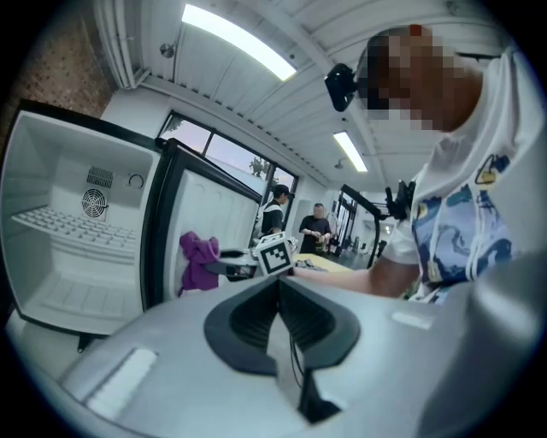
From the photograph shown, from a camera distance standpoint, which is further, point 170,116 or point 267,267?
point 170,116

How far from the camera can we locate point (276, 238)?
0.863ft

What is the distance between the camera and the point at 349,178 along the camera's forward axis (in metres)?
3.158

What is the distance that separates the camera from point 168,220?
0.160 meters

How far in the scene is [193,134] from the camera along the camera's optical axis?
185.7 cm

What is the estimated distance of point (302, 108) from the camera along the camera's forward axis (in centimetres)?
149.1

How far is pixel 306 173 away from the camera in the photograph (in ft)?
10.562

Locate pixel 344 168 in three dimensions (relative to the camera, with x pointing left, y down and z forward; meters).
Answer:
(-1.703, -1.159, 2.811)

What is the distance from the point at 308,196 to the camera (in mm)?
3420

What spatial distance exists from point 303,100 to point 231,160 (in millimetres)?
1667

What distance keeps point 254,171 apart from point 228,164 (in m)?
0.590

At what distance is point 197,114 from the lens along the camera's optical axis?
1.680 m

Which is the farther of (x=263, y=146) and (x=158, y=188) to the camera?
(x=263, y=146)

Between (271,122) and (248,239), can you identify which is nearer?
(248,239)

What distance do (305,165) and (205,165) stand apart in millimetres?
3306

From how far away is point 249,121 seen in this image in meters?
2.048

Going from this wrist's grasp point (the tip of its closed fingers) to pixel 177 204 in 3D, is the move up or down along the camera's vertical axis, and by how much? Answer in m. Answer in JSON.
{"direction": "up", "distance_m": 0.072}

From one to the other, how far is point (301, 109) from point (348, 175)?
222.5 centimetres

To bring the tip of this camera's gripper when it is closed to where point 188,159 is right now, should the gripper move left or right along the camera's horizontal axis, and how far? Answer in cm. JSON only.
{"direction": "left", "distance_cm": 13.6}

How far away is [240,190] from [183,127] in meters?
2.489

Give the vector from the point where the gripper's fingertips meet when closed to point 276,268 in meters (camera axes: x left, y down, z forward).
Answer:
(0.003, 0.048, 0.133)

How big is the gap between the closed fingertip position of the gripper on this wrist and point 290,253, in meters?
0.146

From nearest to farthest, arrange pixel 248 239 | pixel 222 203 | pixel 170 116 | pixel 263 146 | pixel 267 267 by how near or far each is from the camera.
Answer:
pixel 267 267 < pixel 222 203 < pixel 248 239 < pixel 170 116 < pixel 263 146

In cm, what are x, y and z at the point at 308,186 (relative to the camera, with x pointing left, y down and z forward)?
(-95.5, -80.8, 339.0)

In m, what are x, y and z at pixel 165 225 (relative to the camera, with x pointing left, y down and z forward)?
(0.157, 0.013, 0.156)

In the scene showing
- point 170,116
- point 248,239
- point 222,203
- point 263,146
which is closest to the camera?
point 222,203

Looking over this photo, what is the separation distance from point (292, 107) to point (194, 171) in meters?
2.039
